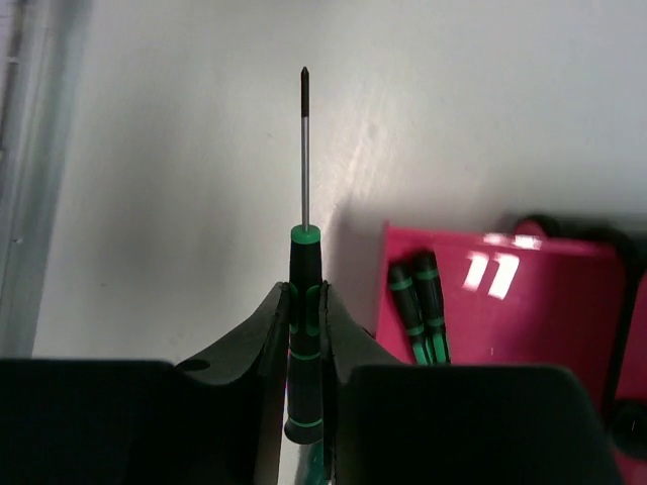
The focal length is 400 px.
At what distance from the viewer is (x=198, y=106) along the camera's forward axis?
28.2cm

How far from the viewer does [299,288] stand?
0.448 feet

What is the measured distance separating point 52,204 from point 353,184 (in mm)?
221

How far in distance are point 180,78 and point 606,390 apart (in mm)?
343

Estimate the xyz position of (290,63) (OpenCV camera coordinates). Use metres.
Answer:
(-0.024, -0.134, 0.285)

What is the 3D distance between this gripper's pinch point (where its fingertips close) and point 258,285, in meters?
0.170

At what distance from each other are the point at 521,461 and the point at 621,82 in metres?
0.402

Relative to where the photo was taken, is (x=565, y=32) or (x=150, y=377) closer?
(x=150, y=377)

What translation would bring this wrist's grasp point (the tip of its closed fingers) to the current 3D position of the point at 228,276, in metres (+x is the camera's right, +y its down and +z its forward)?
(-0.067, 0.005, 0.159)

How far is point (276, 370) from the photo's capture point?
0.082 m

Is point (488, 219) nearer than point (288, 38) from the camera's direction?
No

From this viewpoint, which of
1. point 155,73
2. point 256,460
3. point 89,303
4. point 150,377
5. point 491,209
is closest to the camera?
point 150,377

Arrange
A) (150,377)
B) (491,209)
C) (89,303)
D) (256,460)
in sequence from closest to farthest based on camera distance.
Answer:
(150,377), (256,460), (89,303), (491,209)

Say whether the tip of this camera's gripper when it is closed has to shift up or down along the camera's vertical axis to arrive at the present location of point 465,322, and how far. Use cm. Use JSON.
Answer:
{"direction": "down", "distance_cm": 3.6}

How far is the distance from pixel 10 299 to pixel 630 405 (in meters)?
0.405

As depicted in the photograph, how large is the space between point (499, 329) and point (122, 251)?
0.280 metres

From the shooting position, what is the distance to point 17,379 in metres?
0.032

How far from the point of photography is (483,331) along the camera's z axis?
27.8 centimetres

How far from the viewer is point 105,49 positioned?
268mm

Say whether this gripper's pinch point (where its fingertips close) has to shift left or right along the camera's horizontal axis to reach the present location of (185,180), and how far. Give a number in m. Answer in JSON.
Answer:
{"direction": "left", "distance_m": 0.096}

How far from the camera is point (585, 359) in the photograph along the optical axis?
0.261m

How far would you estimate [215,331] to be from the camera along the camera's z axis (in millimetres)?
315

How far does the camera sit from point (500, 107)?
0.312m

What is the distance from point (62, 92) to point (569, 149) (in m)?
0.390

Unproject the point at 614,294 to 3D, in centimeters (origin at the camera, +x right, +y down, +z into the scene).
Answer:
(17.5, 2.8, 23.6)

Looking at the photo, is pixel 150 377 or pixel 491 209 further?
pixel 491 209

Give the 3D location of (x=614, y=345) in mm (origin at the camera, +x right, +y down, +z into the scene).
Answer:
(172, 57, 232)
